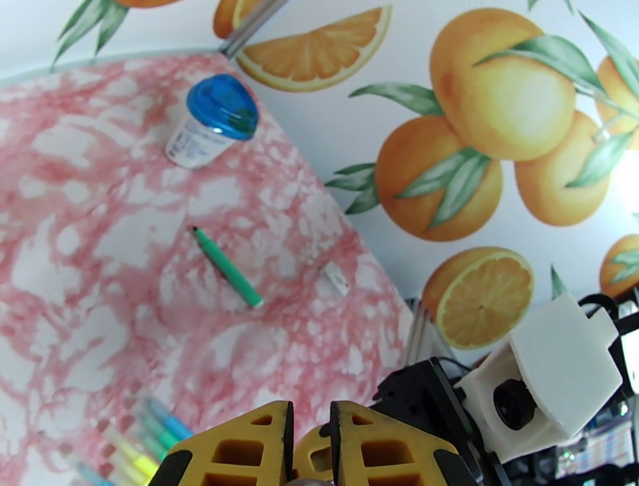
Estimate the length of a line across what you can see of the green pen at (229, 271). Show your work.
Actual span ≈ 12.2 cm
Edges: (192, 228), (259, 306)
Span in the image = √((259 − 192)² + (306 − 228)²) = 103 px
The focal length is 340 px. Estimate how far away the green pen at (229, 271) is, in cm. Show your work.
Distance = focal length × actual span ÷ span in the image = 340 × 12.2 ÷ 103 = 40.3 cm
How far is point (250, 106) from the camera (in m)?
0.376
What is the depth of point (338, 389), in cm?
44.5
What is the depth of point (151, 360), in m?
0.278
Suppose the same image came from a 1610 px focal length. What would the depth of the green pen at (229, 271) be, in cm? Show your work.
Distance = focal length × actual span ÷ span in the image = 1610 × 12.2 ÷ 103 = 190.7 cm
